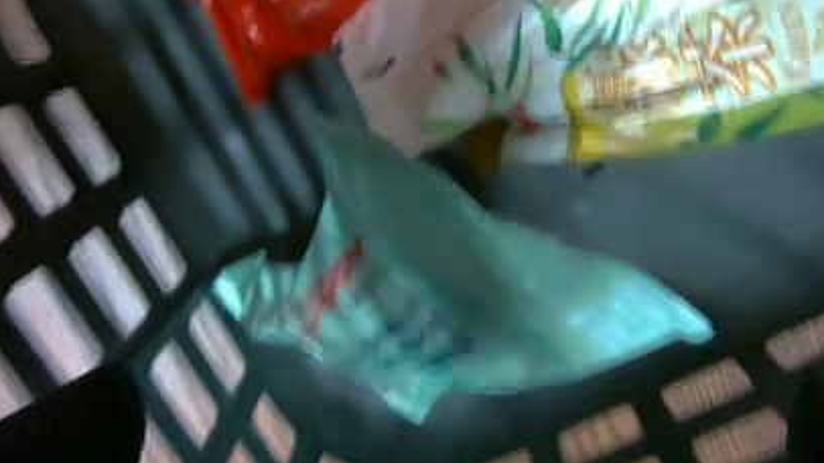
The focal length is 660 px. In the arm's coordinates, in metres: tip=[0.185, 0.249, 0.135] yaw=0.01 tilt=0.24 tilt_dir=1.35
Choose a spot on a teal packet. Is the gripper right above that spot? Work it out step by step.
Teal packet: at (437, 299)
Going straight down, the gripper lands at: (439, 297)
Offset right in the image ≈ -0.001 m
Offset up in the image ≈ -0.001 m
Image right, in the arm's axes = (cos(yaw), sin(yaw)) = (cos(0.01), sin(0.01)) = (1.000, 0.010)
Image up, in the arm's axes = (-sin(yaw), cos(yaw)) = (-0.010, 1.000)
Move = offset right * image right + offset up * image up = -0.001 * (1.000, 0.010) + (-0.001) * (-0.010, 1.000) = (-0.001, -0.001) m
Goal = tip + move = (0.185, 0.249) + (-0.001, -0.001) = (0.184, 0.248) m
Length of the move = sqrt((-0.001)^2 + (-0.001)^2) = 0.001 m
Lined up (within 0.02 m)? 0.001 < 0.02, so yes
